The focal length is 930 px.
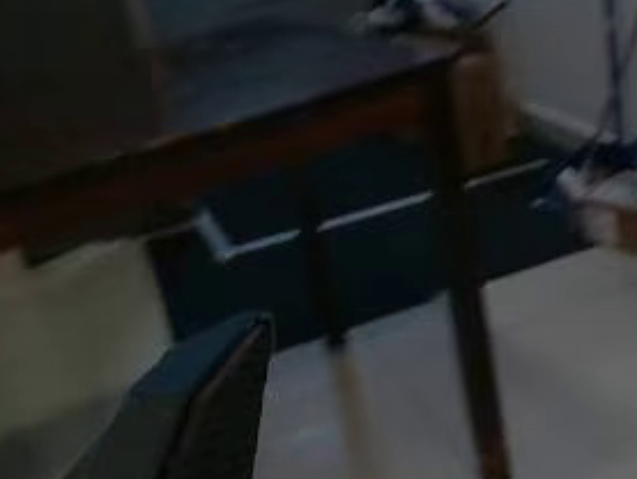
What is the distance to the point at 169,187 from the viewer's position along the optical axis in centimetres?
100.0

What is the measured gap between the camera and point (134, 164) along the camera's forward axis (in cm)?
97.8

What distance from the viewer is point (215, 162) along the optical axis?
3.304 feet

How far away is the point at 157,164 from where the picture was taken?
98.5 centimetres

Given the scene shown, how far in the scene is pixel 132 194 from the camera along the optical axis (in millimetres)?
988

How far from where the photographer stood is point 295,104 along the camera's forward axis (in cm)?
101.3

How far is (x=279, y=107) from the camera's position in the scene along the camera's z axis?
3.314 feet

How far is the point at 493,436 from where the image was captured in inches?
51.92

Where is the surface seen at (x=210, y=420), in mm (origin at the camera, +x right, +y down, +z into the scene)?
(-10, 17, 91)

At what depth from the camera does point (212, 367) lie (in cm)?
9.8
